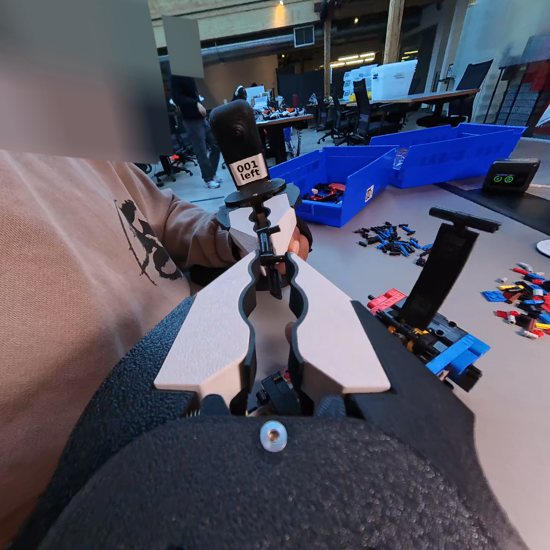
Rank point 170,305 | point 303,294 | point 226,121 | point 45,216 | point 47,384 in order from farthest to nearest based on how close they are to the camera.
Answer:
1. point 170,305
2. point 226,121
3. point 45,216
4. point 47,384
5. point 303,294

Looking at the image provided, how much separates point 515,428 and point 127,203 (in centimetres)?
44.5

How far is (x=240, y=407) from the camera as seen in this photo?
20.6 cm

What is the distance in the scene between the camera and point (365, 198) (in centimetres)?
52.1

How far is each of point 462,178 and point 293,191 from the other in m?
0.63

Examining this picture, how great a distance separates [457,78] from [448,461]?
6.91m

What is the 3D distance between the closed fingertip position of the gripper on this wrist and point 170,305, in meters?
0.19

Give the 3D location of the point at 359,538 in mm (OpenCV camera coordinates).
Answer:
(14, 43, 38)

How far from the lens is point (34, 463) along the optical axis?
0.13 m

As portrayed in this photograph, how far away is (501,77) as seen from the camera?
3.96 m

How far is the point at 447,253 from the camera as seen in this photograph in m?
0.17

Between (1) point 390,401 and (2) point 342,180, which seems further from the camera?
(2) point 342,180

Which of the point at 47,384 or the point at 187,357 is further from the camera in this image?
the point at 47,384

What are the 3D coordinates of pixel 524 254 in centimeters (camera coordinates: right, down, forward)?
(36.1, -3.0, 33.4)

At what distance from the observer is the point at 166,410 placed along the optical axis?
0.06 meters

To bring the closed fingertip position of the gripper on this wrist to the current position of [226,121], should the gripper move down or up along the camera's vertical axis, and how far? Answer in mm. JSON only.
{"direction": "up", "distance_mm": 136}

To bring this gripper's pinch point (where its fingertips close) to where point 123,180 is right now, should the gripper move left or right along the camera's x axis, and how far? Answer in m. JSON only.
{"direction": "left", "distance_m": 0.216}

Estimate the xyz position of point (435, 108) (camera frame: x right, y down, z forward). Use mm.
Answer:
(1976, -2058, 2845)

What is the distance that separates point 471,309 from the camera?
269 millimetres

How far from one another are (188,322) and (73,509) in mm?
49

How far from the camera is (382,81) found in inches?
141.00

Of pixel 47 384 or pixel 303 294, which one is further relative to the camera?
pixel 47 384

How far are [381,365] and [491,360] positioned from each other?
236 mm

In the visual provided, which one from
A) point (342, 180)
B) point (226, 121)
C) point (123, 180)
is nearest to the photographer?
point (226, 121)

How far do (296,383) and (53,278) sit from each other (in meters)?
0.18

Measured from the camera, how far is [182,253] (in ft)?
1.29

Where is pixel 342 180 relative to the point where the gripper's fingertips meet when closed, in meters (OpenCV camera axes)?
(0.204, -0.269, 0.542)
